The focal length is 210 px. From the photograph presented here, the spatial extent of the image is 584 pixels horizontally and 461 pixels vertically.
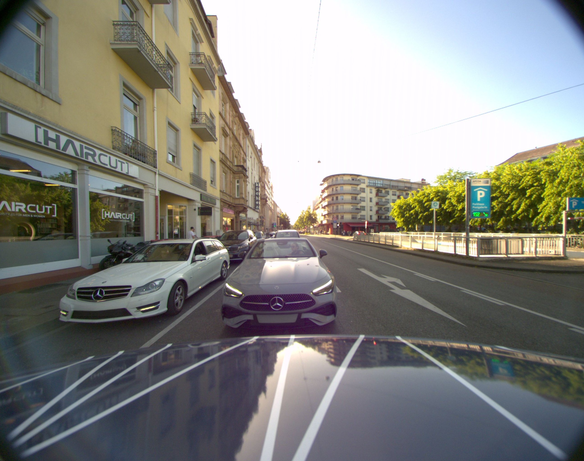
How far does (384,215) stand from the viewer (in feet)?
221

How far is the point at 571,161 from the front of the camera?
13868 millimetres

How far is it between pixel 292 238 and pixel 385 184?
6498 cm

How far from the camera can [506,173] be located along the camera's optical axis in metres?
18.9

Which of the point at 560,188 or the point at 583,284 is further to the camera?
the point at 560,188

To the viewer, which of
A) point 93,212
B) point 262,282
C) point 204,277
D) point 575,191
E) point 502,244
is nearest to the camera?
point 262,282

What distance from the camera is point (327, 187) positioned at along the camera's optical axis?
65.7 m

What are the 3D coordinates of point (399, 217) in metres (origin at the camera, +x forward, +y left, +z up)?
(33.54, -17.37, 2.46)

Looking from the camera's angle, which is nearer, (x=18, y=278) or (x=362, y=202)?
(x=18, y=278)

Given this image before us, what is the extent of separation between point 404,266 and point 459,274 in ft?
6.37

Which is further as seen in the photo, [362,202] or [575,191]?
[362,202]

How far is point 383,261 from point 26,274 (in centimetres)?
1302

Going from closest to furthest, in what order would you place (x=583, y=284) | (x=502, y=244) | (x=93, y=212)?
(x=583, y=284)
(x=502, y=244)
(x=93, y=212)

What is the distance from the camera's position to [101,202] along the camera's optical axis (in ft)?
36.4

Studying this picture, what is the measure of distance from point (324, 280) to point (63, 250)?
8.02m

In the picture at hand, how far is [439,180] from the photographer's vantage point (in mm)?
42813

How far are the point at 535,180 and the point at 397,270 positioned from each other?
18422 millimetres

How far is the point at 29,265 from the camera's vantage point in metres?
5.44

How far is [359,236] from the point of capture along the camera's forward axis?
85.9ft

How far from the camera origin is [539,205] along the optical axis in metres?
16.3

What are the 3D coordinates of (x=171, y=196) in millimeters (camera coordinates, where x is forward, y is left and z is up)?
(13412, 7950, 2354)

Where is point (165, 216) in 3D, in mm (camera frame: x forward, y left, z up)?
(13398, 8348, 1072)

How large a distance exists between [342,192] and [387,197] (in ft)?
60.9
